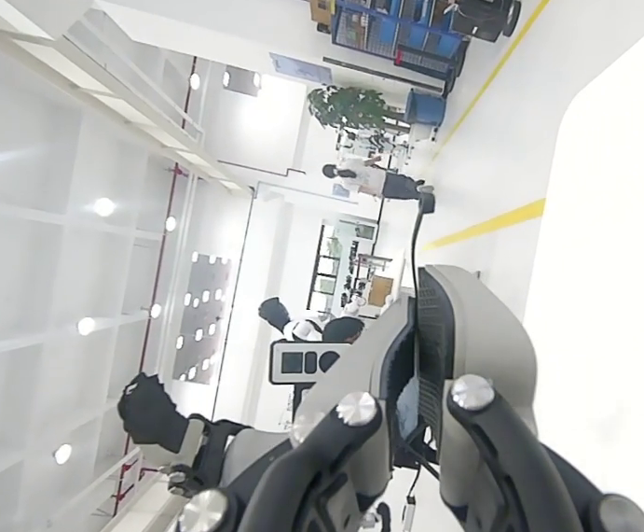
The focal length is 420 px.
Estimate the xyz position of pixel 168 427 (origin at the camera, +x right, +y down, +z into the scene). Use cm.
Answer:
(-7.6, 8.5, 23.3)

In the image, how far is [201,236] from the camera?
8082 mm

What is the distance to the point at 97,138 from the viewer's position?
6.610 m

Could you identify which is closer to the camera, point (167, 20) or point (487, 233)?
point (487, 233)

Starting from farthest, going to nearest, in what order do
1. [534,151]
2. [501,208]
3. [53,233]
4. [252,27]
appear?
[53,233], [252,27], [501,208], [534,151]

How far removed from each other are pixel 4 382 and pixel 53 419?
0.916 metres

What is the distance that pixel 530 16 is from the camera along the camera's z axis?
2832mm

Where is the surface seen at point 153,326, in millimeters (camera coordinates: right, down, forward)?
(-2716, 1068, 7790)

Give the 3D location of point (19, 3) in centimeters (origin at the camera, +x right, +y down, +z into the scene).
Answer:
(-265.9, -238.1, 473.1)

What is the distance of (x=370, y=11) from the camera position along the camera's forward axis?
4.595m

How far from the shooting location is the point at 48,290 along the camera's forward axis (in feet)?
19.632

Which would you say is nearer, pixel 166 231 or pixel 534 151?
pixel 534 151

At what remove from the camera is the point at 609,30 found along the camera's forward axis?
5.705 ft

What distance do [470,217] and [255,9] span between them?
3.568 meters

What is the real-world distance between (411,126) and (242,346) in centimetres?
468.5

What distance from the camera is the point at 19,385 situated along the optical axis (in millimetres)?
5710

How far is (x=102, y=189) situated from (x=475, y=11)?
5453mm

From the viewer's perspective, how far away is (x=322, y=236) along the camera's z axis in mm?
7600

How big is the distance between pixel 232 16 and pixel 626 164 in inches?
219.34

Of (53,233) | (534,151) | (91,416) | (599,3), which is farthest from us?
(91,416)

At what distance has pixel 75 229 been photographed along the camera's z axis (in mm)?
6333

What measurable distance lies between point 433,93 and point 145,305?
5705 millimetres

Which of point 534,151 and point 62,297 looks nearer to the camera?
point 534,151
